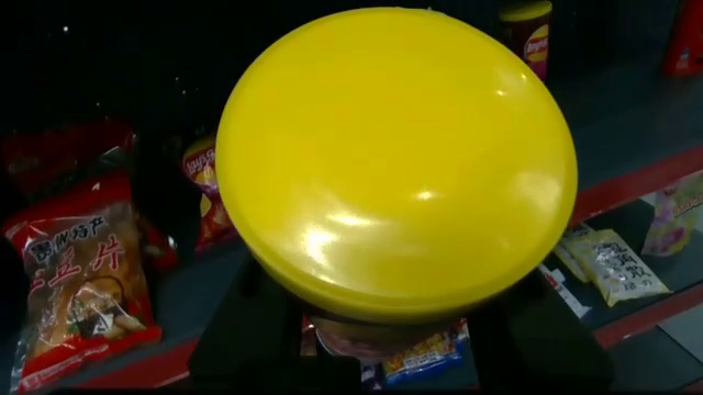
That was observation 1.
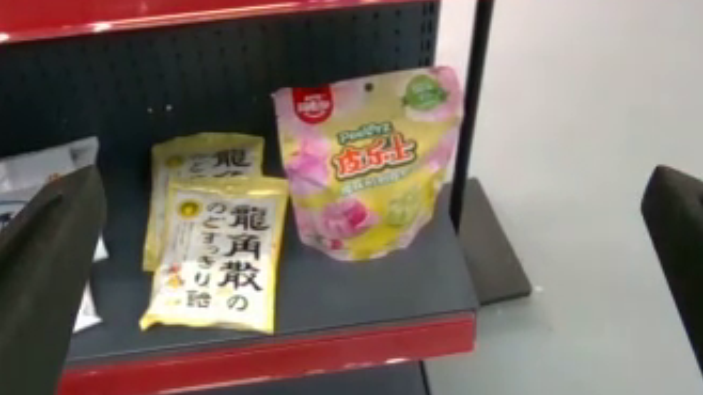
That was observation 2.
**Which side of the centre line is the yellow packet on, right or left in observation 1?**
Right.

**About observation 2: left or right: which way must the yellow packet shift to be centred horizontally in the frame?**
Right.

